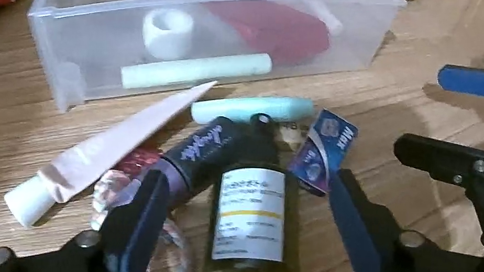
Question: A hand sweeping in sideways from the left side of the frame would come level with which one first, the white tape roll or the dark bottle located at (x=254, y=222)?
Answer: the white tape roll

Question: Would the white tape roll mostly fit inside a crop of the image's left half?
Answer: yes

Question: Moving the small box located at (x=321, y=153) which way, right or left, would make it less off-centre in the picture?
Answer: left

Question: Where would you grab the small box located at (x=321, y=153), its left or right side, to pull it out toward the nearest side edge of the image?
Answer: right

